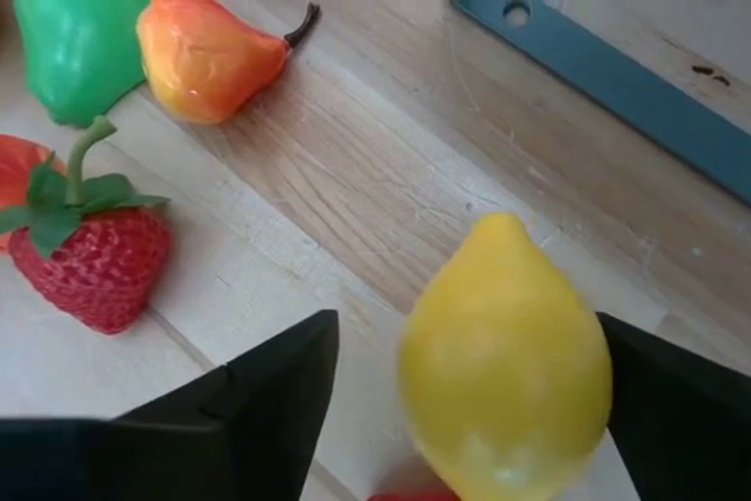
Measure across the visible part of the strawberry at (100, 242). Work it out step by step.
Actual span ≈ 4.1 cm
Edges: (31, 172), (149, 293)
Span in pixels = sqrt((149 - 31)^2 + (293 - 172)^2) = 169 px
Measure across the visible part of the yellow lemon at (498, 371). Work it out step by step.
Actual span ≈ 4.5 cm
Edges: (428, 285), (579, 471)
Span in pixels = sqrt((579 - 428)^2 + (471 - 285)^2) = 240 px
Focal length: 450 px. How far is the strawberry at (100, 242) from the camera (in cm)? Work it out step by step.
Distance = focal length * actual span / span in pixels = 450 * 4.1 / 169 = 10.9 cm
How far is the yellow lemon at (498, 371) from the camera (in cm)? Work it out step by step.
Distance = focal length * actual span / span in pixels = 450 * 4.5 / 240 = 8.4 cm
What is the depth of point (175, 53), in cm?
10.7
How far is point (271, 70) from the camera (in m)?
0.123
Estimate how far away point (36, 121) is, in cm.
13.7
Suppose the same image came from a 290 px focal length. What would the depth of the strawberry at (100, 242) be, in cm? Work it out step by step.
Distance = focal length * actual span / span in pixels = 290 * 4.1 / 169 = 7.0 cm
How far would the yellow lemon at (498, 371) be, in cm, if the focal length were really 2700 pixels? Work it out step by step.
Distance = focal length * actual span / span in pixels = 2700 * 4.5 / 240 = 50.6 cm
